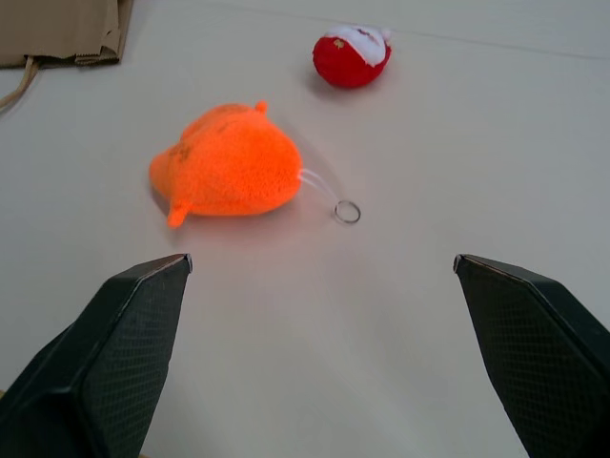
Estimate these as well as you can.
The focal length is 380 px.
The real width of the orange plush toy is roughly 8.7 cm.
